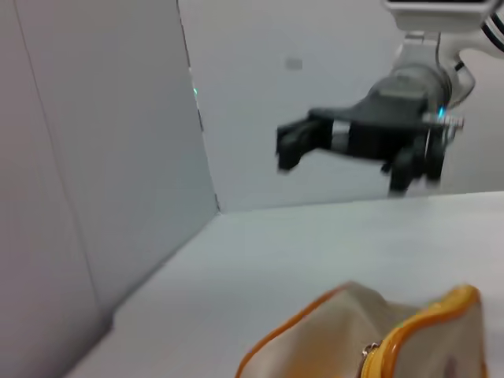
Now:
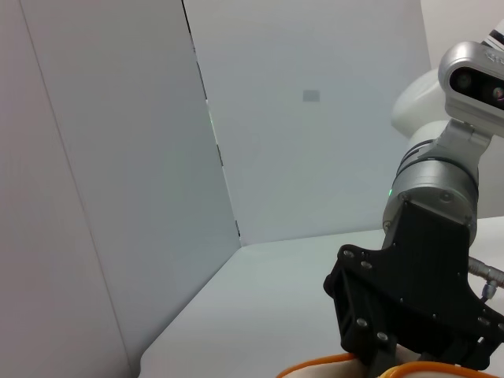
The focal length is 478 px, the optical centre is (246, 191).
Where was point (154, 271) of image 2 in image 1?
[130, 232]
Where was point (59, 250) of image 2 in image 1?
[33, 204]
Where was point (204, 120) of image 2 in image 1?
[186, 85]
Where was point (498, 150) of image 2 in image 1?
[473, 129]
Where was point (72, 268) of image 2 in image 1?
[46, 223]
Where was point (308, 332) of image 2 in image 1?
[278, 294]
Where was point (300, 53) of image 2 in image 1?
[285, 22]
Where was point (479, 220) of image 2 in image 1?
[450, 196]
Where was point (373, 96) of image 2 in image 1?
[355, 69]
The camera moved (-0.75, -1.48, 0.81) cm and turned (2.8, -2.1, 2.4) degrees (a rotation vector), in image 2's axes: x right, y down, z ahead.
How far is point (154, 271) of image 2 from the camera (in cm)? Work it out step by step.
Match in image 1: (130, 232)
Lens distortion: small
With the camera's turn undone = (130, 232) rotated by (-2.8, 2.1, -2.4) degrees = (150, 260)
Shift in y = 260 - 271 = -11 px
Pixels from centre = 260 - 191 = 69 px
Depth = (focal length * move down - pixels from centre * move ahead) / shift = (478 * (-1.48) - 69 * 0.81) / (-11) = (-707.44 - 55.89) / (-11) = -763.33 / (-11) = 69.4 cm
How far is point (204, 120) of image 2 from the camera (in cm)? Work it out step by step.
Match in image 1: (186, 85)
Lens distortion: small
With the camera's turn undone = (186, 85) rotated by (-2.8, 2.1, -2.4) degrees = (200, 112)
Shift in y = 112 - 120 = -8 px, too small to triangulate
Depth by eye: about 92.4 cm
